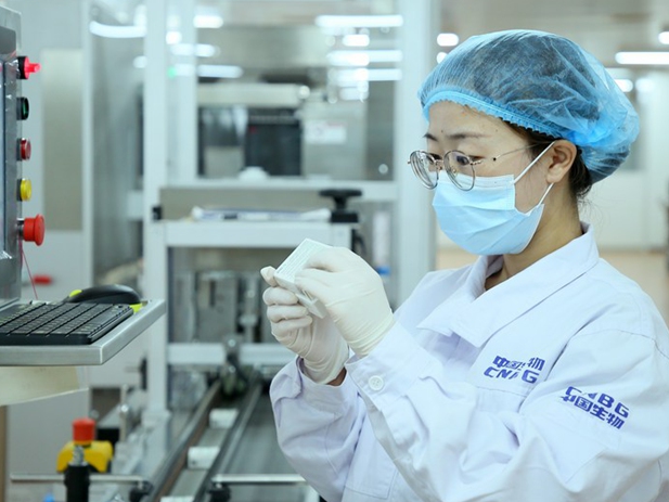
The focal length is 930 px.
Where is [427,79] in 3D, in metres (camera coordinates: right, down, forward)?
(0.13, -0.24, 1.29)

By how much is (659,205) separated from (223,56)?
9.46 metres

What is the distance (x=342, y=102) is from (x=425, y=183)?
2.80 m

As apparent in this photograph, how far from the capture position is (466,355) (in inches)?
49.0

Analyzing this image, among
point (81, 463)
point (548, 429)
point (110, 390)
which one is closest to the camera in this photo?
point (548, 429)

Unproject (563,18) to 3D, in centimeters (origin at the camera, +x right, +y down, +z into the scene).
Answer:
(207, -210, 837)

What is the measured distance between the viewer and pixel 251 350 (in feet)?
8.84

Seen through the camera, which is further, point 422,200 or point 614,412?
point 422,200

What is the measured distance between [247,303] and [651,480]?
1826 mm

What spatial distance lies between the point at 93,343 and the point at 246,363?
5.71 feet

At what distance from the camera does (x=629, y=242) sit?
1294cm

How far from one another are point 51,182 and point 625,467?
128 inches

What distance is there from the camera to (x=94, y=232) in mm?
4005

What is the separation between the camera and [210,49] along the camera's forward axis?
6.17 metres

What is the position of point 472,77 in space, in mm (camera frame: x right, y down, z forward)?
(179, -225, 1202)

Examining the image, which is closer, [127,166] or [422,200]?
[422,200]

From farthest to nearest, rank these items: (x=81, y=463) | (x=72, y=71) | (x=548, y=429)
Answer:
(x=72, y=71) > (x=81, y=463) > (x=548, y=429)

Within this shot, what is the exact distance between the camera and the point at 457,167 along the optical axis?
1220mm

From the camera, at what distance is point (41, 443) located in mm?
3572

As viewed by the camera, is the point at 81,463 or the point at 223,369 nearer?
the point at 81,463

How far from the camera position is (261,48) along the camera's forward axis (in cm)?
472

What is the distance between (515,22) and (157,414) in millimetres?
6832

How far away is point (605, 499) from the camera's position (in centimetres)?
100
